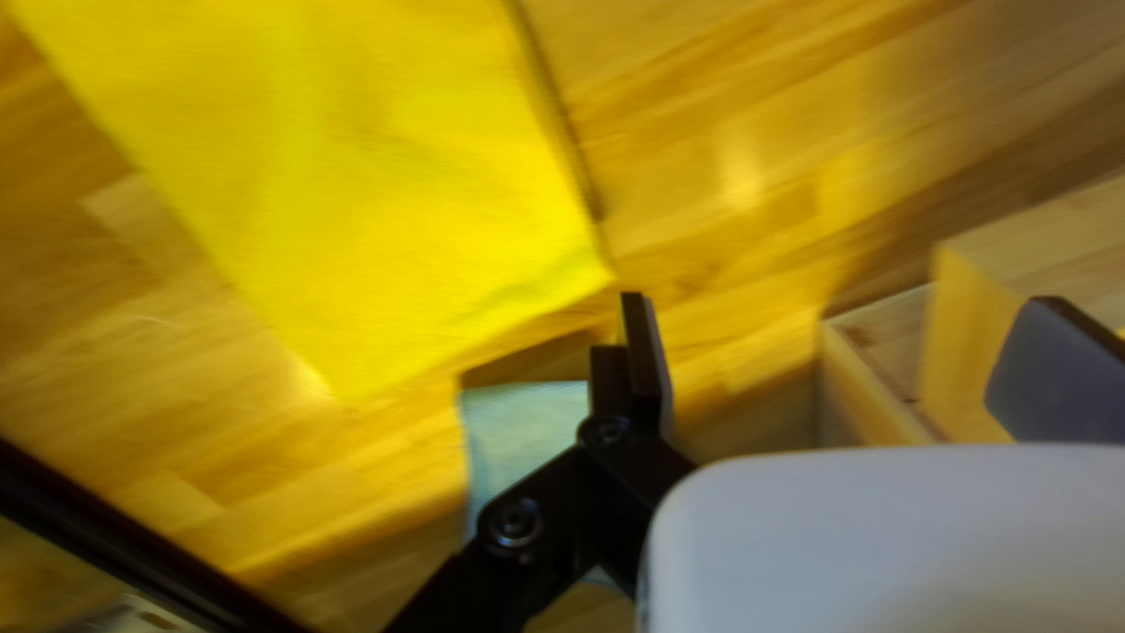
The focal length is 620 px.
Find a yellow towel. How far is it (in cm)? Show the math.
Location: (326, 122)
Edges: (172, 206), (515, 46)
Span in pixels = √((515 - 172)² + (206 - 46)²) = 378 px
Actual span ≈ 15.3 cm
Distance = focal length × actual span / span in pixels = 620 × 15.3 / 378 = 25.1 cm
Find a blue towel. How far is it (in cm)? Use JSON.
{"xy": [521, 416], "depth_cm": 35.2}
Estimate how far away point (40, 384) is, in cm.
28.3
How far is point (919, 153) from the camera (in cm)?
32.1
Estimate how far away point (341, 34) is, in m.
0.23
